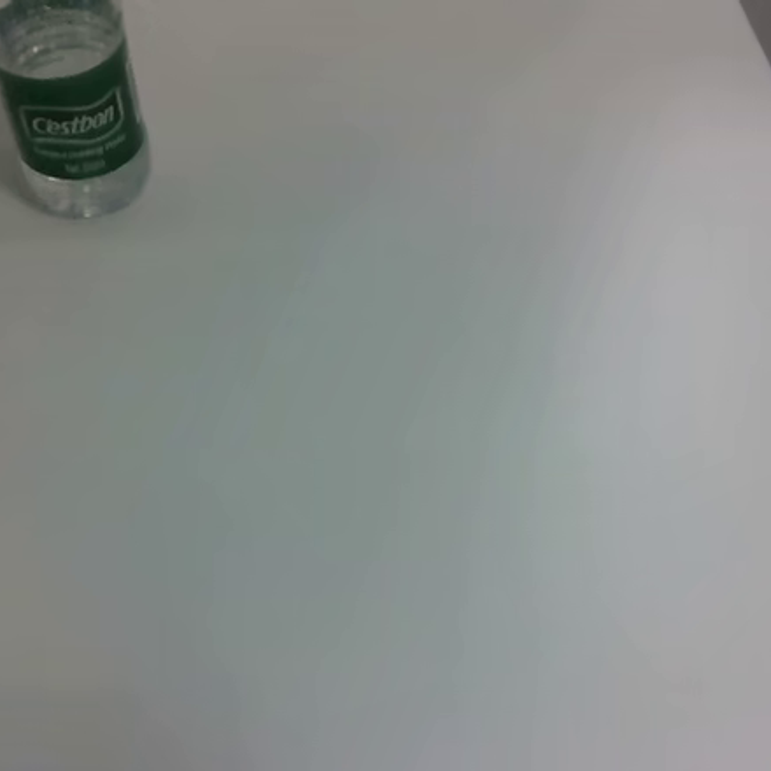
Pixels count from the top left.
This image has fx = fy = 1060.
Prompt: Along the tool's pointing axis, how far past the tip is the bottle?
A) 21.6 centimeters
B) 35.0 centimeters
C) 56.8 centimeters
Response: B)

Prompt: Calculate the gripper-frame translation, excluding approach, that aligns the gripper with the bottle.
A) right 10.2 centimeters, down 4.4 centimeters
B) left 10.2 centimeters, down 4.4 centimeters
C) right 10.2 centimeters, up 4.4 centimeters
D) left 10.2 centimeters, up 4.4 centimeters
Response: D)

